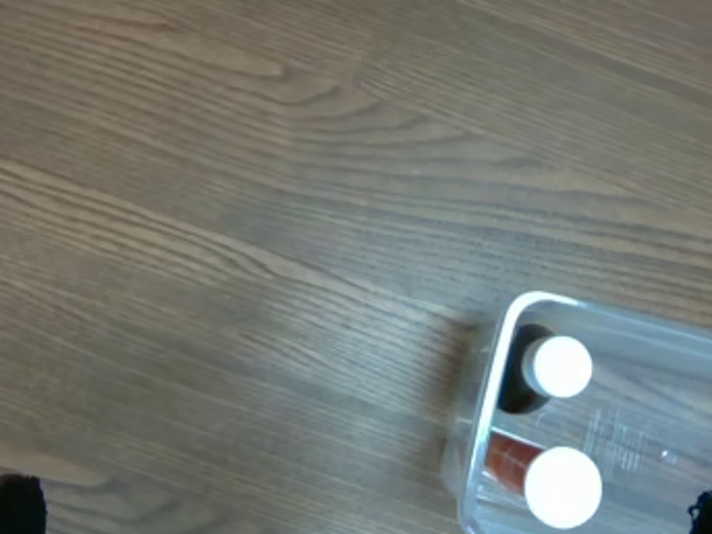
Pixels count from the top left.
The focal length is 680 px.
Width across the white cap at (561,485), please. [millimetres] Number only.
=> 33
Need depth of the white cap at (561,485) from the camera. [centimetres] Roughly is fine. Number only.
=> 29
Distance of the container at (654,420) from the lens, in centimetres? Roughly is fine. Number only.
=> 45
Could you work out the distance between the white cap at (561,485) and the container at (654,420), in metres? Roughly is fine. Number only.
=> 0.19
